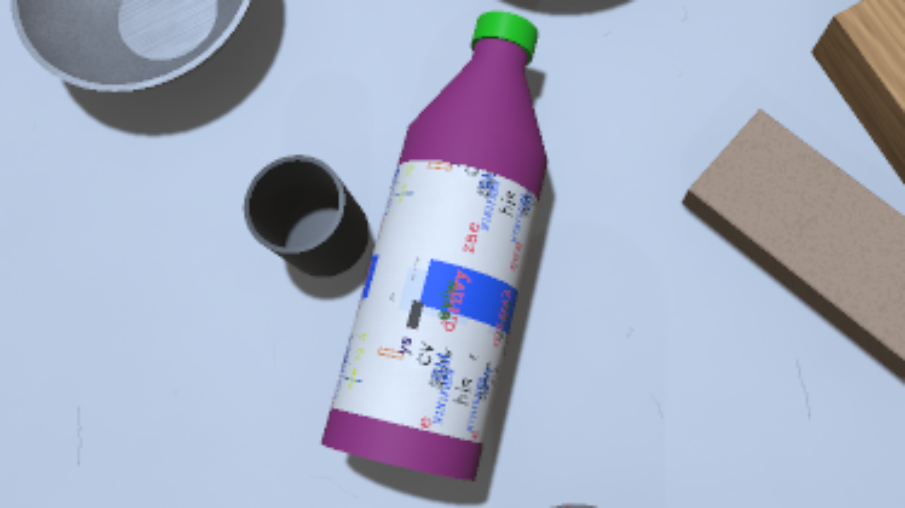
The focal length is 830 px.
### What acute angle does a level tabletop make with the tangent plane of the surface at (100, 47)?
43 deg

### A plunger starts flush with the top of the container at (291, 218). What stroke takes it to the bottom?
0.047 metres

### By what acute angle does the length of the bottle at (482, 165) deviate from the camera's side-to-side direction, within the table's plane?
76 deg

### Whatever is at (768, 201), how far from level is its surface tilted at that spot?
0 deg

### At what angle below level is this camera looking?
75 deg

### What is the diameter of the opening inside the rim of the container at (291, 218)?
0.040 metres

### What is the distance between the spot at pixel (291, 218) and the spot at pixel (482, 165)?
0.115 metres

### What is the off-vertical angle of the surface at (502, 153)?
61 deg

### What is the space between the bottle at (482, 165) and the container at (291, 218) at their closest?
0.014 metres

